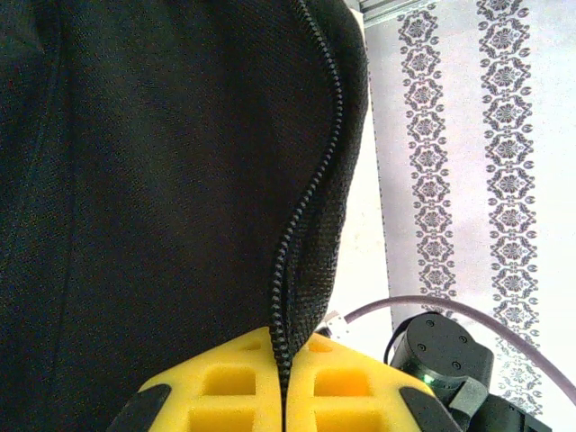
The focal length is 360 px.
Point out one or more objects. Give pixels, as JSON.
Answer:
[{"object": "black fabric", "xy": [135, 180]}]

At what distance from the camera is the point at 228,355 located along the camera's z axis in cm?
7.6

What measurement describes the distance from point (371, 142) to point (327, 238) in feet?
1.959

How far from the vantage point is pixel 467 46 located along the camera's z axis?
1.984 ft

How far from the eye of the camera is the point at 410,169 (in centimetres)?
70.2

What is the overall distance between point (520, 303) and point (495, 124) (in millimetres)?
321

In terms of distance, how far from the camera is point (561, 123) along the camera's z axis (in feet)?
1.798

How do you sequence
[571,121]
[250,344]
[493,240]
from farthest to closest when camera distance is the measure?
[493,240] → [571,121] → [250,344]

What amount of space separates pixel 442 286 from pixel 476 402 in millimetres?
476

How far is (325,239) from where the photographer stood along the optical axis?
8.6cm

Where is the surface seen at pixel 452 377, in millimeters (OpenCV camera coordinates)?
(126, 118, 260)

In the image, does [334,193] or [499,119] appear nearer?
[334,193]

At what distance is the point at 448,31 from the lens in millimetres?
617

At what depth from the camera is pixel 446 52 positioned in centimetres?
62.6

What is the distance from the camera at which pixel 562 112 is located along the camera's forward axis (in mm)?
545

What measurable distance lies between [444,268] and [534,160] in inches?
9.77

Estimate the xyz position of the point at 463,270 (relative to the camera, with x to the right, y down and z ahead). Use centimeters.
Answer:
(34.9, 9.9, 67.8)

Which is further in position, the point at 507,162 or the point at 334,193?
the point at 507,162
